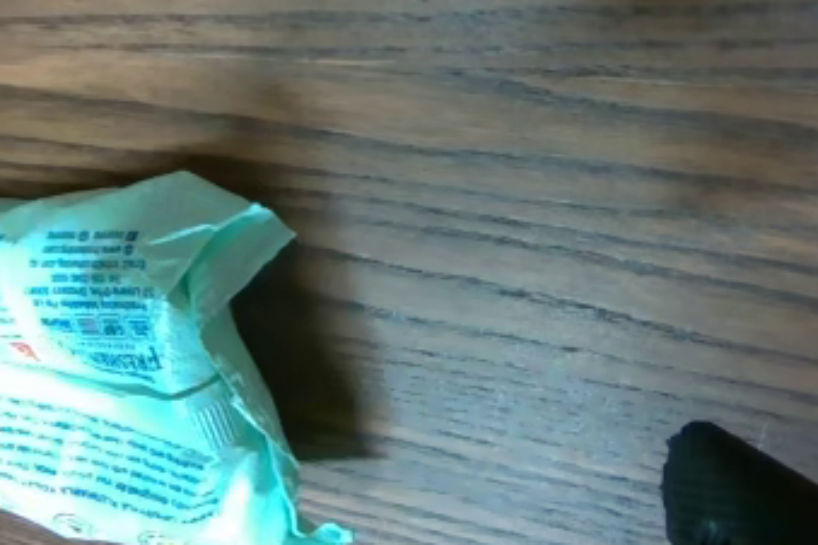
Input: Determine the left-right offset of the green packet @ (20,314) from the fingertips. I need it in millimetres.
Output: Left: 54 millimetres.
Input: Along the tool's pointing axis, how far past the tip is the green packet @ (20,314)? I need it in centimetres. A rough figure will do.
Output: 4 centimetres.
